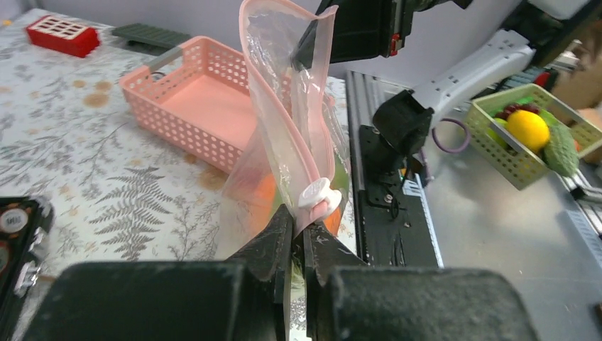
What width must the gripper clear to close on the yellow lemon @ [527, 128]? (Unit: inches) 3.3 inches
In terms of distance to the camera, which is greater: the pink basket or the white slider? the pink basket
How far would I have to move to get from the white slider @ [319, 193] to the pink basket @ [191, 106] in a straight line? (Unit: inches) 20.6 inches
